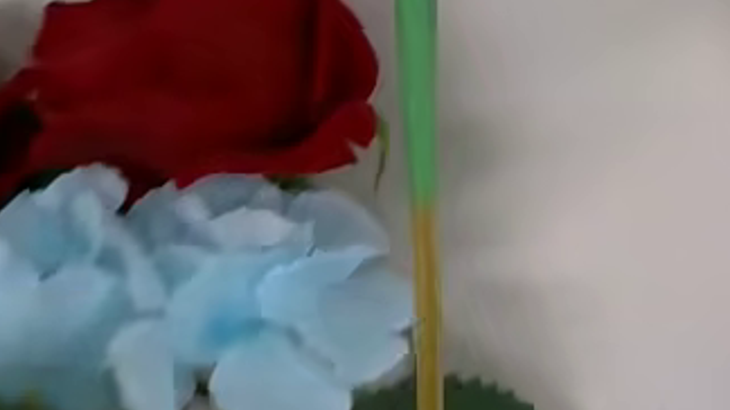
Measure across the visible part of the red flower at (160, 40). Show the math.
Physical size ~ 8.3 cm
Edges: (37, 40), (366, 40)
Size in the image = 366 - 37 = 329 px
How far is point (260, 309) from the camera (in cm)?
20.7
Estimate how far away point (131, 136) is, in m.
0.199
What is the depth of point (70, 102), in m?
0.204
